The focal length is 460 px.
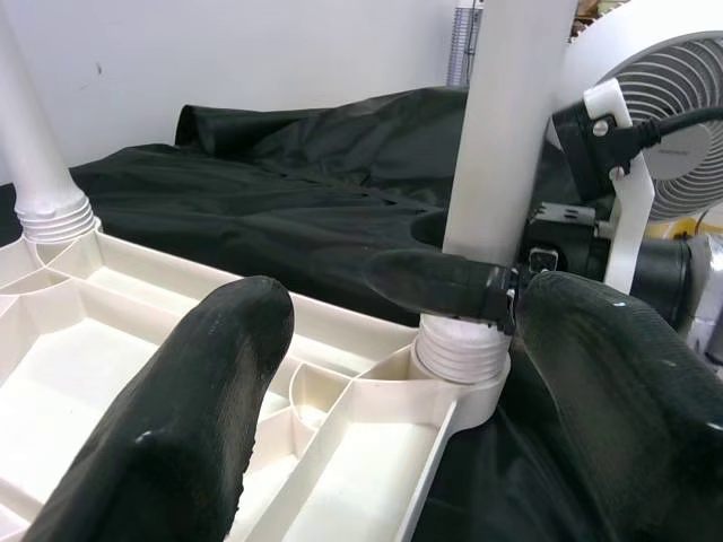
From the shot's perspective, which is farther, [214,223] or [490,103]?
[214,223]

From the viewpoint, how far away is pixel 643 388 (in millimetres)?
62

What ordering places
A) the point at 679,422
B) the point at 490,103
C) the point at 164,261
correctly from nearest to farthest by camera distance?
1. the point at 679,422
2. the point at 490,103
3. the point at 164,261

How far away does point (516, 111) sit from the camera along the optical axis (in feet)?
0.613

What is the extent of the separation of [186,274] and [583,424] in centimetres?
29.0

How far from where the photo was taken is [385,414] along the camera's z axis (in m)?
0.240

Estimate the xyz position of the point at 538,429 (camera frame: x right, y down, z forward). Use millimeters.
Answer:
(92, 89, 252)

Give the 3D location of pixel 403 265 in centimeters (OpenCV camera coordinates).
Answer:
(1.6, -0.1, 21.8)

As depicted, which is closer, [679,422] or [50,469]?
[679,422]

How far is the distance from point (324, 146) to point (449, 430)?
1.410 feet

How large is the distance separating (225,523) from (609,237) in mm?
191

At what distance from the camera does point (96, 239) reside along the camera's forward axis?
13.29 inches

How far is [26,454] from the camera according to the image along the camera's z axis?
21.6cm

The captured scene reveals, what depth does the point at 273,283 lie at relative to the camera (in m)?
0.092

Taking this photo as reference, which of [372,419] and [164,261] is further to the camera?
[164,261]

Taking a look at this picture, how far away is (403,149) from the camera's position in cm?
57.1

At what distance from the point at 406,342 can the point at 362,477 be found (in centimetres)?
8.3

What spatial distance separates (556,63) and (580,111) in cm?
2.0

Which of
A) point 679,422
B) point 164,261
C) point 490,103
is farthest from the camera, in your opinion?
point 164,261

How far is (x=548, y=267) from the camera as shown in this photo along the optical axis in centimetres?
21.1

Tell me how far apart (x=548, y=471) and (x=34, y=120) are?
1.219 ft

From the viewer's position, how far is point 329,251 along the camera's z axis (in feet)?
1.210

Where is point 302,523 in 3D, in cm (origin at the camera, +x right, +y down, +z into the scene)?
(-2.9, 10.9, 19.5)
